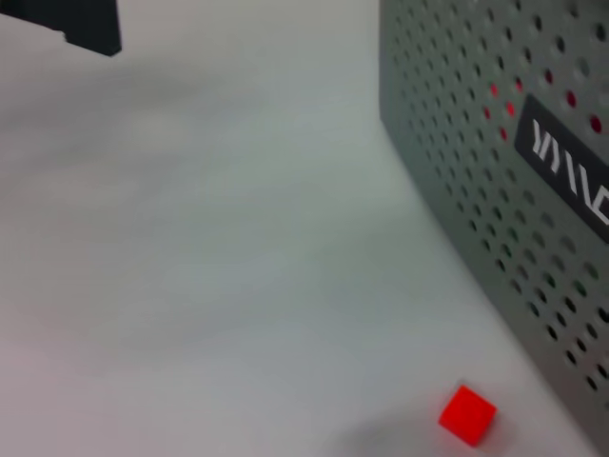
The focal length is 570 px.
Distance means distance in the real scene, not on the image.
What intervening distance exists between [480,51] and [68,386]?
0.21m

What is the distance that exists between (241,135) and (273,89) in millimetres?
40

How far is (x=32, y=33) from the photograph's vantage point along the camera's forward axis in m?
0.40

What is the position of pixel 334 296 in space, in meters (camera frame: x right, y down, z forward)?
(0.011, 0.030, 0.261)

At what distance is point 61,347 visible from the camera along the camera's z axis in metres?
0.26

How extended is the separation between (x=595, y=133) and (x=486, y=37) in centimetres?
4.9

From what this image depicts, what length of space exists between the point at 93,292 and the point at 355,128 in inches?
6.35

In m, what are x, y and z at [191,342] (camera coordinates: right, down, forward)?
(-0.052, 0.049, 0.253)

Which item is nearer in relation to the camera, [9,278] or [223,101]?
[9,278]

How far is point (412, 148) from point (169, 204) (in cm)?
12.7

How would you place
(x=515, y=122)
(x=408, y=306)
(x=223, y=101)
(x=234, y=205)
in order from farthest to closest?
(x=223, y=101)
(x=234, y=205)
(x=408, y=306)
(x=515, y=122)

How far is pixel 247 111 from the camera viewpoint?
336 mm

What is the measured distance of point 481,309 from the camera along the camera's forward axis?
252mm

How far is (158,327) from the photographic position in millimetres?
259

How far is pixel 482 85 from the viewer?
0.19 metres

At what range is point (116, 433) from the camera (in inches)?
9.15

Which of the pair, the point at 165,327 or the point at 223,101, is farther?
the point at 223,101

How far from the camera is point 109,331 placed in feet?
0.85

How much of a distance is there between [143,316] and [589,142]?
19.6 centimetres

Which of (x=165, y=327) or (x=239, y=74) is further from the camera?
(x=239, y=74)

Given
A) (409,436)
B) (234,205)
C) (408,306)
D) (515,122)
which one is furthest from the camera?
(234,205)

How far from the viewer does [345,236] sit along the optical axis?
0.28 metres

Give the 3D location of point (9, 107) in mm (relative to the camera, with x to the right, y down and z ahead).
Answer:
(-183, -75, 354)
